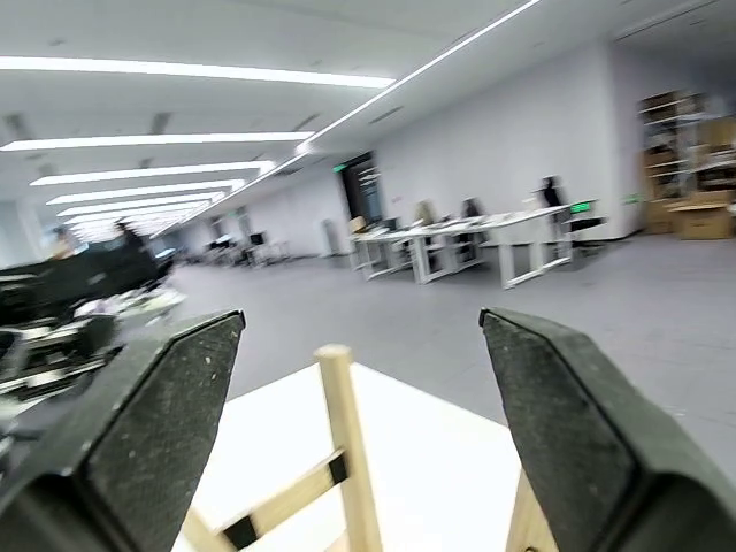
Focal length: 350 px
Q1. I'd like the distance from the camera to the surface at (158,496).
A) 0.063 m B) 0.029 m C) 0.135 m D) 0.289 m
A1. A

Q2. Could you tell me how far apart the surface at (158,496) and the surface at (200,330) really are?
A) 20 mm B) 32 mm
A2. B

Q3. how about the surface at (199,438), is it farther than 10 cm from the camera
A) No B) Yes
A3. A

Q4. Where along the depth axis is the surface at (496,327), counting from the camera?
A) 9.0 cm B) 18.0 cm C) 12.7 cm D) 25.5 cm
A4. A

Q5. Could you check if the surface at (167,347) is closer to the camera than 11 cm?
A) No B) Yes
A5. B

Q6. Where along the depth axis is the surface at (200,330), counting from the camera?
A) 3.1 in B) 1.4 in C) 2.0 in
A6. A

